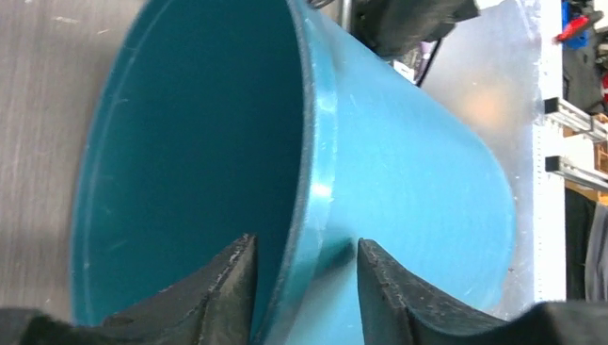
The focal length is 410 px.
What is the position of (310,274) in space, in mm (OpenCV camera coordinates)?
(2, 32, 127)

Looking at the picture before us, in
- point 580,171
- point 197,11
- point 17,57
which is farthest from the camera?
point 580,171

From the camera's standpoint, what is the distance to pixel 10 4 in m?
0.300

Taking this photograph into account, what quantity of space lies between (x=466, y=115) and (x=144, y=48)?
50.1 centimetres

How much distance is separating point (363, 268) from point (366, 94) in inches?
2.69

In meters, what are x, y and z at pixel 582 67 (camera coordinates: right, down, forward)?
(2.082, -0.784, 3.020)

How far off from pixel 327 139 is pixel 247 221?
16.1 cm

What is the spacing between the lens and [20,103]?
296 millimetres

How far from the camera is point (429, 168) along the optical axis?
17.9 cm

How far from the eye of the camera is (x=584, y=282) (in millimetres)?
936

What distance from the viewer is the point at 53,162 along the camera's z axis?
303mm

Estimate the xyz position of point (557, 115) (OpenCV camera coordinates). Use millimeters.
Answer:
(492, -110, 780)

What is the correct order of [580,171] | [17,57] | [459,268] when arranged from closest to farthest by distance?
[459,268], [17,57], [580,171]

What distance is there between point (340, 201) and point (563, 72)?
307.9 cm

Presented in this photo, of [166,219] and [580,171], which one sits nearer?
[166,219]

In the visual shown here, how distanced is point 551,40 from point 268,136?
31.72 inches

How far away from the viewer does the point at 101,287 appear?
26.5 centimetres

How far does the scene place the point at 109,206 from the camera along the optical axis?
0.920 feet

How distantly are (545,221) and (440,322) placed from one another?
31.46 inches

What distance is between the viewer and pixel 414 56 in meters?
0.551

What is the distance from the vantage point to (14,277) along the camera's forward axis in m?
0.280

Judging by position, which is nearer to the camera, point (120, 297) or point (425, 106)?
point (425, 106)

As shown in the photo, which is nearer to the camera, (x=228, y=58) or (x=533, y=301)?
(x=228, y=58)
